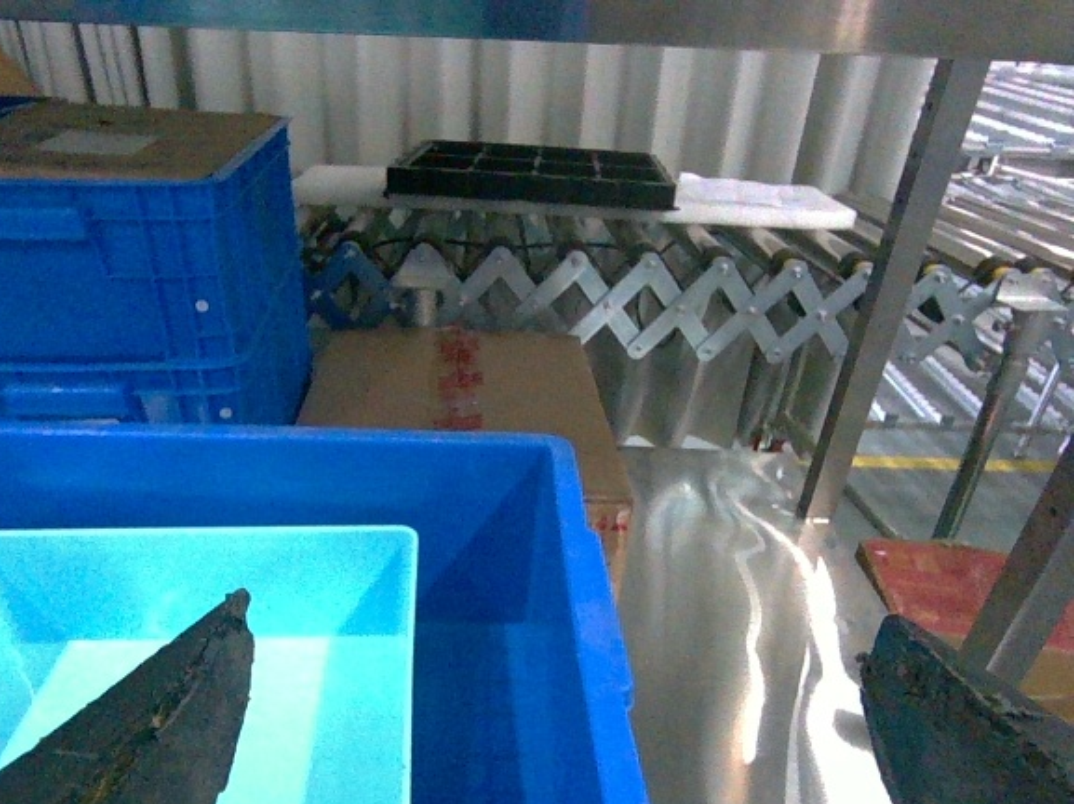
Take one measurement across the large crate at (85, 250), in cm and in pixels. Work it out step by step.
Physical span ≈ 16.1 cm
Edges: (78, 174), (96, 361)
Span in pixels = √((96 - 78)² + (361 - 174)²) = 188 px
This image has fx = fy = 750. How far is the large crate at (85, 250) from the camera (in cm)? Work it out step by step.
Distance from the camera = focal length × physical span / span in pixels = 750 × 16.1 / 188 = 64.2 cm
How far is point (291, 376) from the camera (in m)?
0.899
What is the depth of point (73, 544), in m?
0.520
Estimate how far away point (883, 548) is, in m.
1.094
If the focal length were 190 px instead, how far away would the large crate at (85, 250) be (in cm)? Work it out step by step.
Distance from the camera = focal length × physical span / span in pixels = 190 × 16.1 / 188 = 16.3 cm
